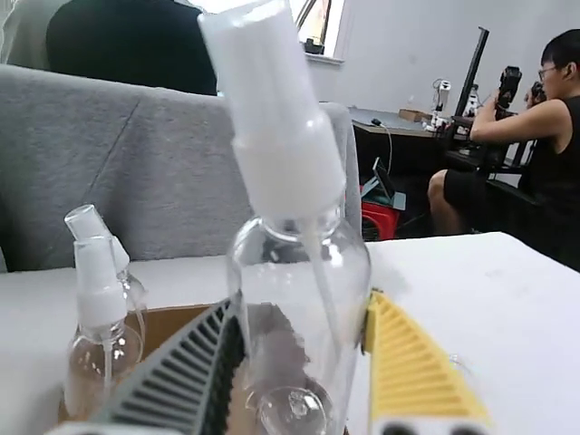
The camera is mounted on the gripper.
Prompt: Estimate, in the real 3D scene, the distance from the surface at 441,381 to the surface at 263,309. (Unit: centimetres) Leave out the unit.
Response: 5.0

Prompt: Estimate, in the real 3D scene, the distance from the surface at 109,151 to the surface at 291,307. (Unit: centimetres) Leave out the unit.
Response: 44.0

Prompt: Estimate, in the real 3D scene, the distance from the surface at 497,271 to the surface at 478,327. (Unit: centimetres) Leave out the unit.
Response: 16.2

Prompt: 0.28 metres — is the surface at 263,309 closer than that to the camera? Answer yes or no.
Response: Yes.

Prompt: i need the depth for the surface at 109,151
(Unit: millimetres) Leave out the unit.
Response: 483

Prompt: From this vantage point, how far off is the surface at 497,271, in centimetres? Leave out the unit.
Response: 58.5

